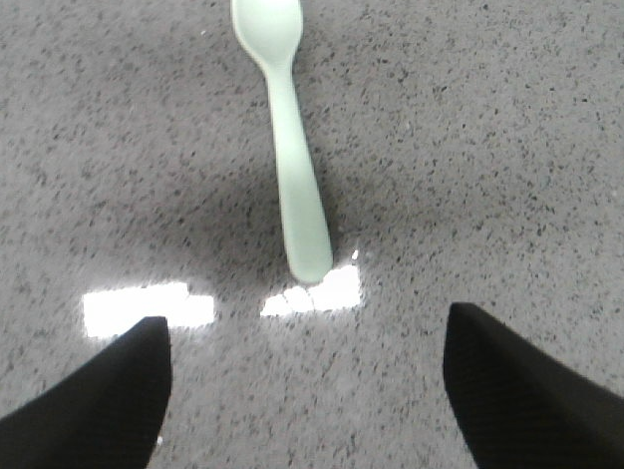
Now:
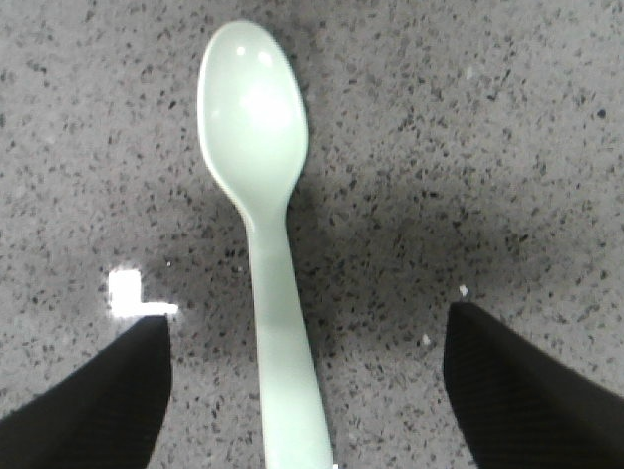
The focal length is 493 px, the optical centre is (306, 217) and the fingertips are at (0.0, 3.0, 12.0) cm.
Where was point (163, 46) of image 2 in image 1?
out of view
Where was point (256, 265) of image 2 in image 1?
[274, 103]
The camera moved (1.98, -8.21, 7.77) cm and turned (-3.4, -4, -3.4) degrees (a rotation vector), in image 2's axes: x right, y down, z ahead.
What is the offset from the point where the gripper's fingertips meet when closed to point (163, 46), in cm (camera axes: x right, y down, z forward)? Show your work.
Match in image 1: out of view, so can't triangulate
Depth ≈ 15.3 cm
Right of the camera = (x - centre x) * depth / focal length = (163 - 306) * 15.3 / 493 = -4.4 cm
Down from the camera = (y - centre y) * depth / focal length = (46 - 217) * 15.3 / 493 = -5.3 cm
Offset = (right, down, depth) - fingertips = (-4.4, -5.3, 15.3) - (0.0, 3.0, 12.0) = (-4.4, -8.3, 3.3) cm
Between the fingers? no
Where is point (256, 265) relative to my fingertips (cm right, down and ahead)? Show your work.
Match in image 1: (274, 103)
Lens distortion: small
Without the rotation = (274, 103) rotated by (3.4, 4, 3.4) degrees = (316, 71)
Shift in y = 71 - 265 = -194 px
Pixels from centre = 71 - 217 = -146 px
Depth = (focal length * move down - pixels from centre * move ahead) / shift = (493 * (-8.21) - (-146) * 7.77) / (-194) = (-4047.53 - (-1134.42)) / (-194) = -2913.11 / (-194) = 15.0 cm
Right of the camera = (x - centre x) * depth / focal length = (256 - 306) * 15.0 / 493 = -1.5 cm
Down from the camera = (y - centre y) * depth / focal length = (265 - 217) * 15.0 / 493 = 1.5 cm
Offset = (right, down, depth) - fingertips = (-1.5, 1.5, 15.0) - (0.0, 3.0, 12.0) = (-1.5, -1.5, 3.0) cm
Between the fingers? no
